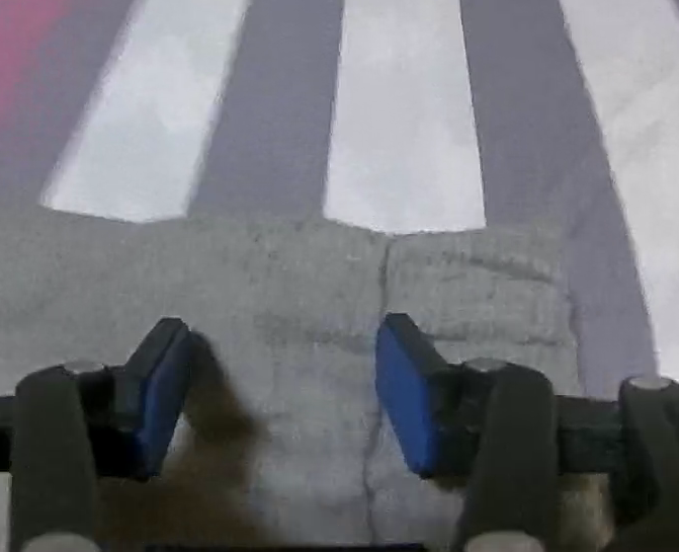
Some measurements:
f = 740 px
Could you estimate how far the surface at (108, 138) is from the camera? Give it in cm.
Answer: It's about 29 cm away.
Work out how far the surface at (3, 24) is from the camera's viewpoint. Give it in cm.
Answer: Around 36 cm.
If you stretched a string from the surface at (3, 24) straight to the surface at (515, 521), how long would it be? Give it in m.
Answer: Around 0.39 m.
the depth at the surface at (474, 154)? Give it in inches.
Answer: I'd estimate 11 in.
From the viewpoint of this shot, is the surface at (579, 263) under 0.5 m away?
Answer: Yes.
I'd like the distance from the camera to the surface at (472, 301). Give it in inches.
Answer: It's roughly 6 in from the lens.
